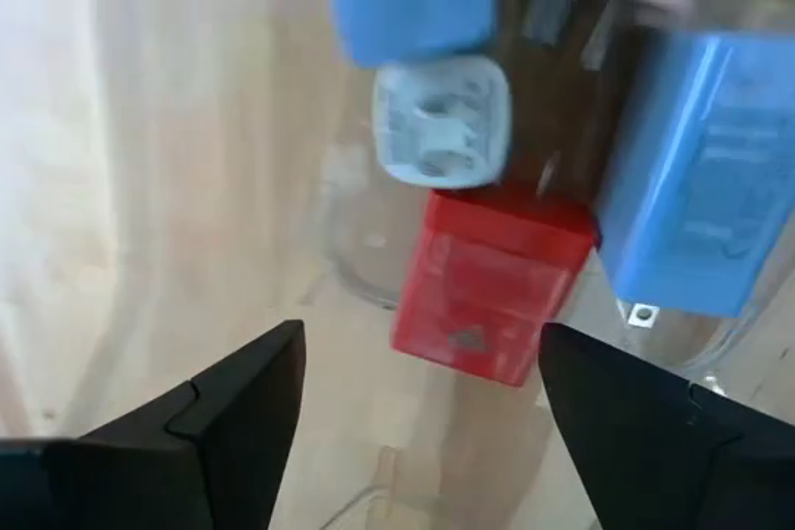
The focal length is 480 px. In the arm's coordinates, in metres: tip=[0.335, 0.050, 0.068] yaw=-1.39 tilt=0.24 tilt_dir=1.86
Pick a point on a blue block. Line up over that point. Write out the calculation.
Blue block: pixel (723, 175)
Where the gripper would land: (444, 290)
Gap right in the picture ≈ 0.056 m
Gap up in the picture ≈ 0.041 m
Picture right, in the arm's axes = (cos(yaw), sin(yaw)) = (cos(-1.39), sin(-1.39)) = (0.180, -0.984)
Picture up, in the arm's axes = (-sin(yaw), cos(yaw)) = (0.984, 0.180)
Move = gap right × picture right + gap up × picture up = 0.056 × (0.180, -0.984) + 0.041 × (0.984, 0.180) = (0.050, -0.048) m
New position = tip + move = (0.335, 0.050) + (0.050, -0.048) = (0.385, 0.002) m
Distance to move = √(0.050² + (-0.048)²) = 0.069 m
Lined up before moving (within 0.02 m)? 0.069 ≥ 0.02, so no
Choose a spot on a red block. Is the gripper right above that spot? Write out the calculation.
Red block: pixel (486, 287)
Where the gripper would land: (444, 290)
Gap right in the picture ≈ 0.012 m
Gap up in the picture ≈ 0.002 m
Picture right, in the arm's axes = (cos(yaw), sin(yaw)) = (cos(-1.39), sin(-1.39)) = (0.180, -0.984)
Picture up, in the arm's axes = (-sin(yaw), cos(yaw)) = (0.984, 0.180)
Move = gap right × picture right + gap up × picture up = 0.012 × (0.180, -0.984) + 0.002 × (0.984, 0.180) = (0.004, -0.011) m
New position = tip + move = (0.335, 0.050) + (0.004, -0.011) = (0.339, 0.039) m
Distance to move = √(0.004² + (-0.011)²) = 0.012 m
Lined up (within 0.02 m)? 0.012 < 0.02, so yes
